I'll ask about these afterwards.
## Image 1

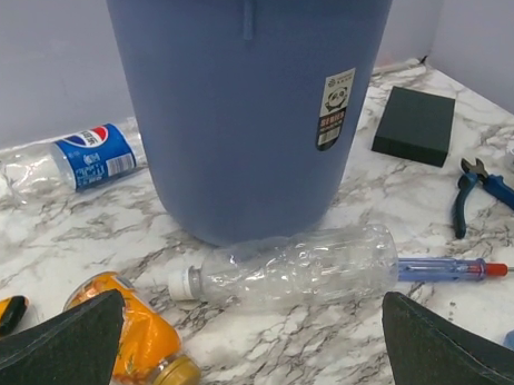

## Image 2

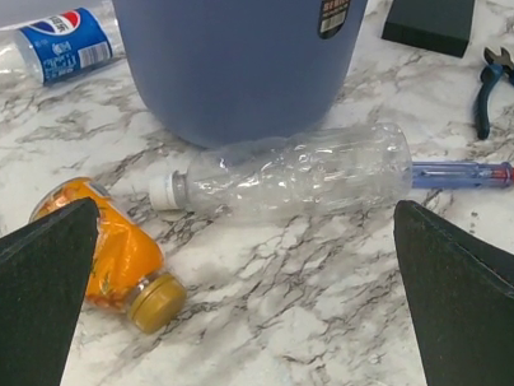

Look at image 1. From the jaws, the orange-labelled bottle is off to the left as seen in the photo.
